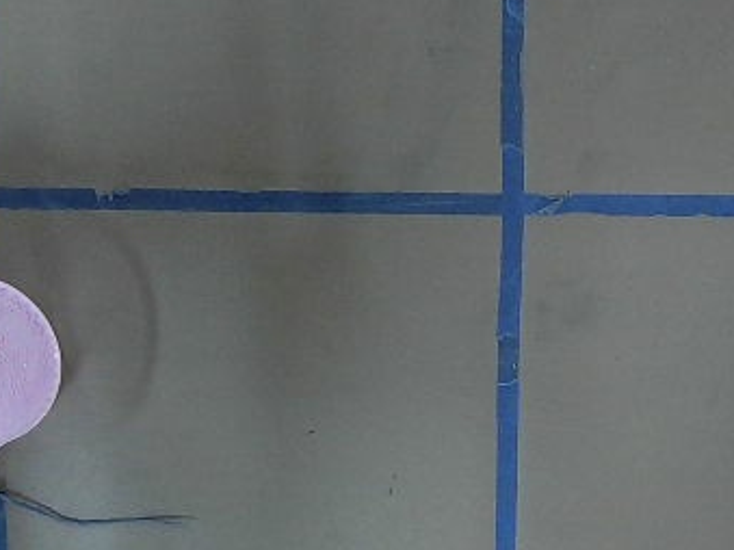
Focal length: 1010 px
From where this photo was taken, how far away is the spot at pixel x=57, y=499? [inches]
20.1 in
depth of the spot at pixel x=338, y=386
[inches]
19.0 in
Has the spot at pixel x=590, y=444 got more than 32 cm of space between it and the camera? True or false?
true
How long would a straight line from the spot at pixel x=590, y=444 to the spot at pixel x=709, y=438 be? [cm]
5.7 cm
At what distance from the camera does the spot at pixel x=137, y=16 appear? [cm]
46.7 cm
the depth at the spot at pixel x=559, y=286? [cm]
46.1 cm
